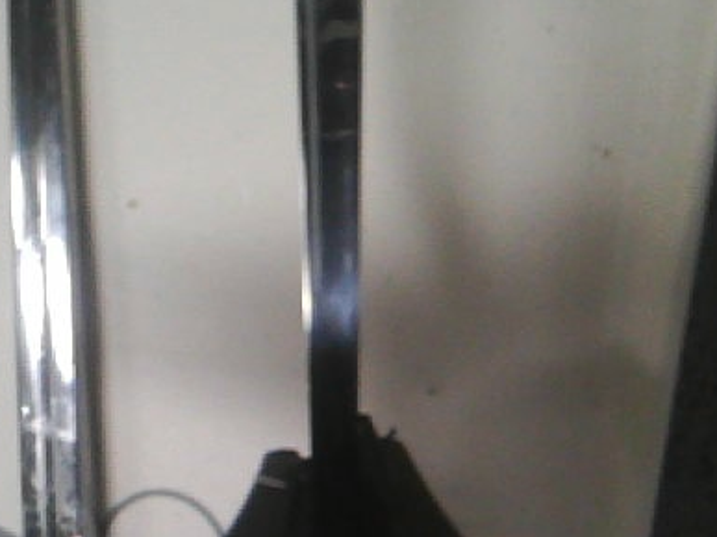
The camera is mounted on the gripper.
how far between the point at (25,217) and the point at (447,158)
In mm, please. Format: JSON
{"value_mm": 69}
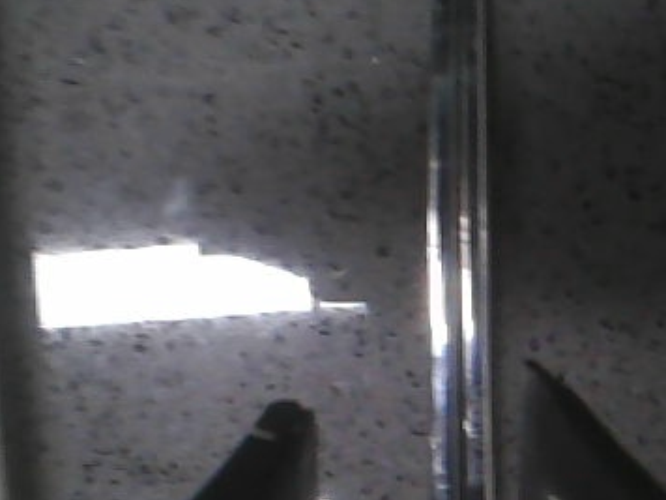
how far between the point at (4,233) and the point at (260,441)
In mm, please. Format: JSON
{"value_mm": 115}
